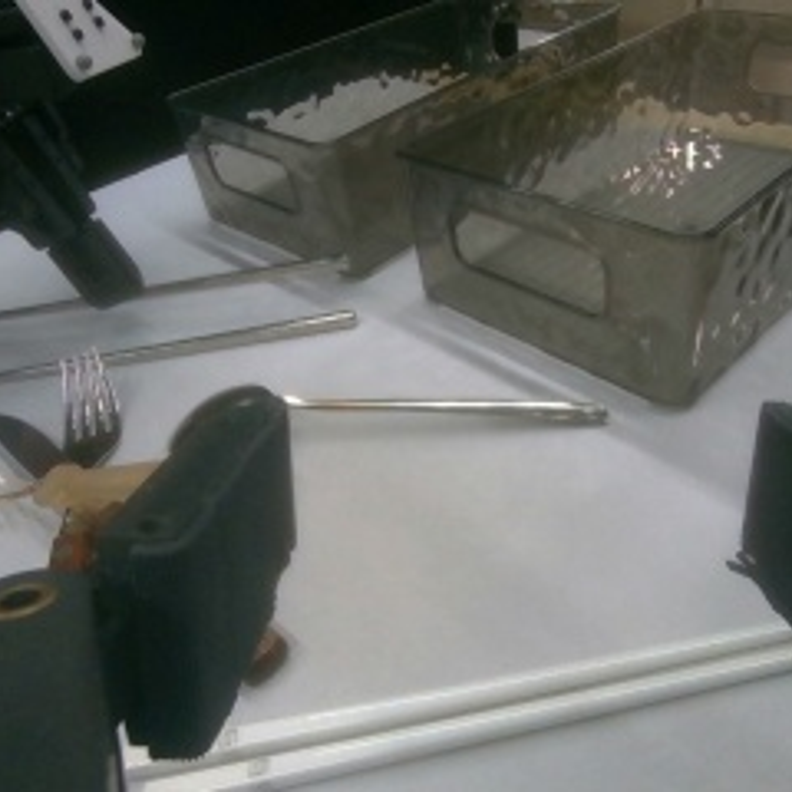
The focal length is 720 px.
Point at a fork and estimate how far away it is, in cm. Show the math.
Position in the image: (94, 430)
Endpoints: (65, 410), (121, 407)
Size in the image = sqrt((121 - 65)^2 + (410 - 407)^2) = 56 px
True size: about 2.6 cm
Distance = focal length * true size / size in the image = 720 * 2.6 / 56 = 33.4 cm
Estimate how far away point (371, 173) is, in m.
0.360
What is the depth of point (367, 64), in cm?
51.6
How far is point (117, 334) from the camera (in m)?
0.372
